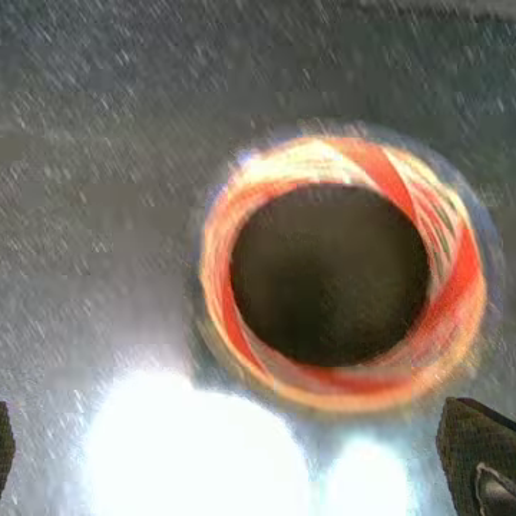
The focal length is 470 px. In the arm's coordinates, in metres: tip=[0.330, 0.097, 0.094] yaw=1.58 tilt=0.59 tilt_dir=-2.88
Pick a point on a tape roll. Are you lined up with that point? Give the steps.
Tape roll: at (343, 386)
Spot straight below the gripper: (252, 373)
Gap right in the picture ≈ 0.028 m
Gap up in the picture ≈ -0.003 m
Picture right, in the arm's axes = (cos(yaw), sin(yaw)) = (cos(1.58), sin(1.58)) = (-0.009, 1.000)
Picture up, in the arm's axes = (-sin(yaw), cos(yaw)) = (-1.000, -0.009)
Move = gap right × picture right + gap up × picture up = 0.028 × (-0.009, 1.000) + (-0.003) × (-1.000, -0.009) = (0.003, 0.028) m
Target = tip + move = (0.330, 0.097) + (0.003, 0.028) = (0.333, 0.125) m
Length of the move = √(0.003² + 0.028²) = 0.028 m
Lined up (within 0.02 m)? 0.028 ≥ 0.02, so no
